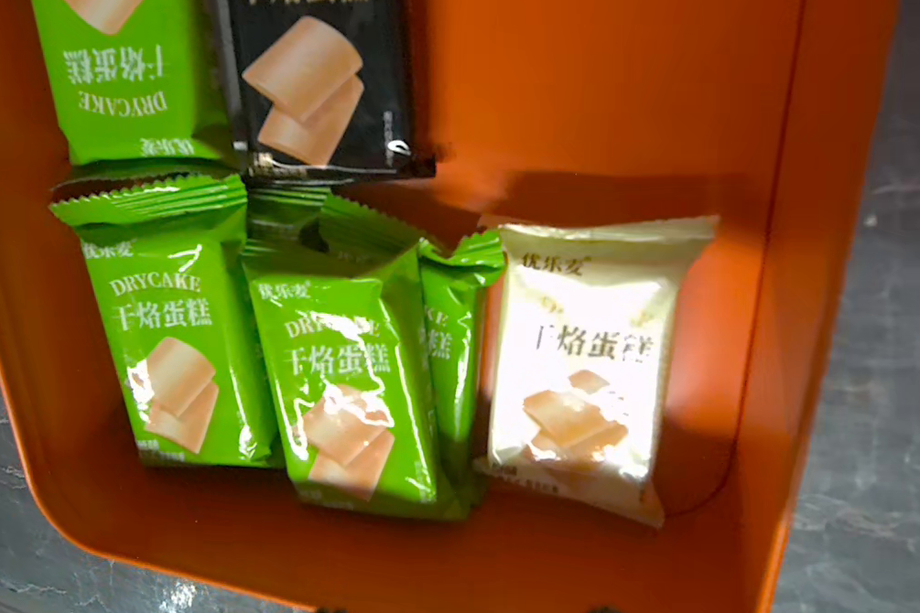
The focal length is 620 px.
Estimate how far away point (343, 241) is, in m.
0.170
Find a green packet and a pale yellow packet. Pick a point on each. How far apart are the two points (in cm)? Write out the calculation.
Green packet: pixel (165, 231), depth ≈ 16.6 cm
Pale yellow packet: pixel (591, 284), depth ≈ 15.3 cm
Offset in the image plane ≈ 11.3 cm
Depth offset = 16.6 - 15.3 = 1.3 cm
Straight-line distance = √(offset in the image plane² + depth offset²) = √(11.3² + 1.3²) = 11.4 cm
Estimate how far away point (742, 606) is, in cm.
13.2
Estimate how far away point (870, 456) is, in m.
0.164
